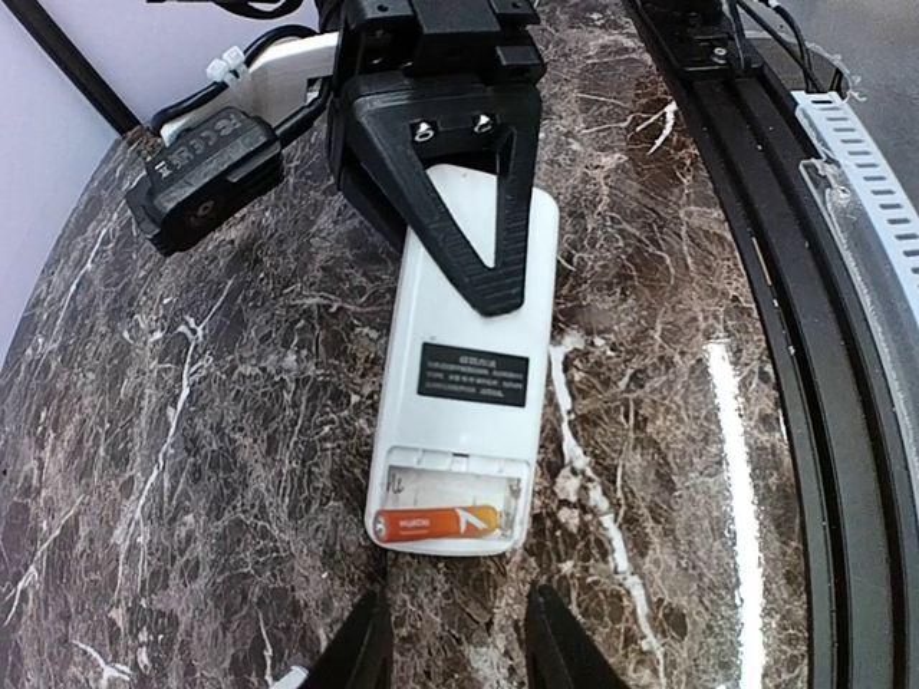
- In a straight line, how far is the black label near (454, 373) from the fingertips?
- 7.7 centimetres.
